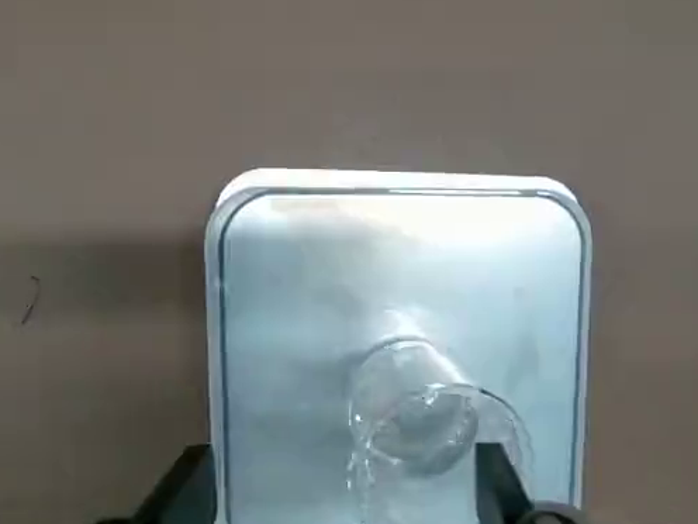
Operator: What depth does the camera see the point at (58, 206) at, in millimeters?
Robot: 221 mm
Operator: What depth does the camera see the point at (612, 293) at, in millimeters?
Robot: 239 mm
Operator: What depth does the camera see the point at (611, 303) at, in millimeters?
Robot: 239 mm
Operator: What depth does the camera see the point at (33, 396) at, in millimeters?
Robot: 227 mm
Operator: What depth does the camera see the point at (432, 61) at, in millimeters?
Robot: 226 mm
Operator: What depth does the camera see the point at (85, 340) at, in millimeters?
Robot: 226 mm
